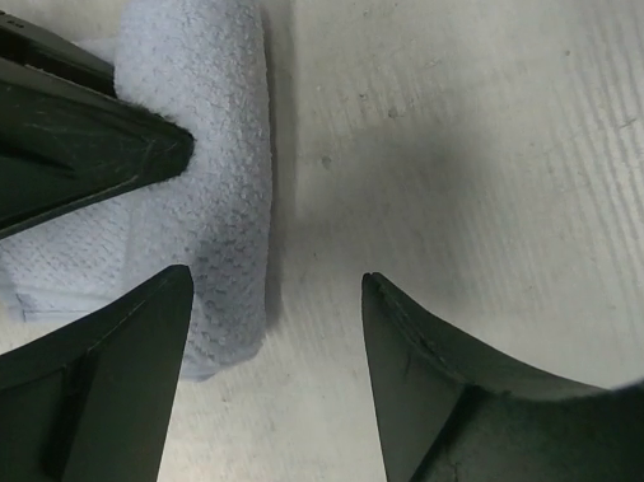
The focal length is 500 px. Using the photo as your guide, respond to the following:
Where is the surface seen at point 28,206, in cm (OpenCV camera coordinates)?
(-9.2, -1.1, 15.0)

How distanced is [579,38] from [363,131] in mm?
67

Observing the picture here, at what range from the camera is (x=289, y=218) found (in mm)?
184

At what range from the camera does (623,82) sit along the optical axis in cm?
14.0

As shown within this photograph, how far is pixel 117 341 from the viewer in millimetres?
90

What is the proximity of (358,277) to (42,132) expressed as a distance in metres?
0.11

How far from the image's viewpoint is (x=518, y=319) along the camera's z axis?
0.17 meters

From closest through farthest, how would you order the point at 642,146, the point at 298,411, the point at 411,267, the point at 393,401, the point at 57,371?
the point at 57,371, the point at 393,401, the point at 642,146, the point at 411,267, the point at 298,411

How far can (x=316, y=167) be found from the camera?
0.17 meters

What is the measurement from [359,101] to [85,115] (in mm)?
85

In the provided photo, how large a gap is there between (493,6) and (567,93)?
3.3cm

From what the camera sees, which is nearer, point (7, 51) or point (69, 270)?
point (7, 51)

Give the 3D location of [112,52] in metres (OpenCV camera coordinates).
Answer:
(-0.080, -0.072, 0.184)

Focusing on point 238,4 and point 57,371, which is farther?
point 238,4

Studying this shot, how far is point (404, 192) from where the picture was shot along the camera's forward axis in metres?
0.17

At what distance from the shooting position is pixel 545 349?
167mm

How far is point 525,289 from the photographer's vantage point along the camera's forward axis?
0.538ft

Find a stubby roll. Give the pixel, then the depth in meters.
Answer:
(211, 130), 0.149 meters
